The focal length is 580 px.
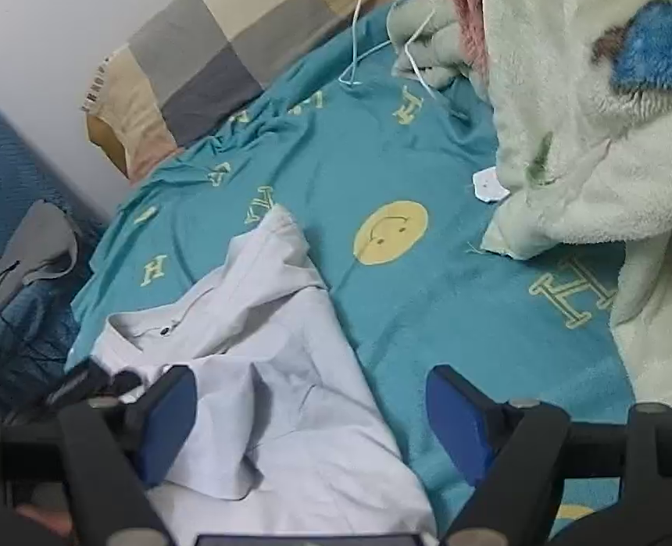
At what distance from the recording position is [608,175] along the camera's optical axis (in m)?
0.224

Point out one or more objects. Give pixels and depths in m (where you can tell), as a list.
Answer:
- bedsheet (377, 146): 0.593 m
- white cable (359, 12)

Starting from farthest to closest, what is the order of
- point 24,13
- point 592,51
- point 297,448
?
1. point 24,13
2. point 297,448
3. point 592,51

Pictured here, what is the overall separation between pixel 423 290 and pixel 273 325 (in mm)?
116

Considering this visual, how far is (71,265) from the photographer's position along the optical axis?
107.7 centimetres

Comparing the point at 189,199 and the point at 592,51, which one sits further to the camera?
the point at 189,199

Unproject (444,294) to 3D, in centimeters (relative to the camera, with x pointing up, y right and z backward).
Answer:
(-1.5, 7.4, -39.3)

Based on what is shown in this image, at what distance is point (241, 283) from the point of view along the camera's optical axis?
49.0 centimetres

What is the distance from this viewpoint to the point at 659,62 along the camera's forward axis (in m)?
0.181

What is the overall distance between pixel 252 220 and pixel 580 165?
43.1 centimetres

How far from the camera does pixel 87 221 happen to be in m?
1.343

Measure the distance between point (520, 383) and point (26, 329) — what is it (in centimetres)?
100.4

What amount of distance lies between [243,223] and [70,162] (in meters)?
0.879

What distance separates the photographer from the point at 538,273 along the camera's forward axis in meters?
0.364

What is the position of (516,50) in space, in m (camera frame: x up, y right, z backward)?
(0.139, 0.115, -0.337)

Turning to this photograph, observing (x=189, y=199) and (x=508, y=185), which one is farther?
(x=189, y=199)

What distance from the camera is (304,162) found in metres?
0.653

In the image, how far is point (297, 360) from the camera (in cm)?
39.6
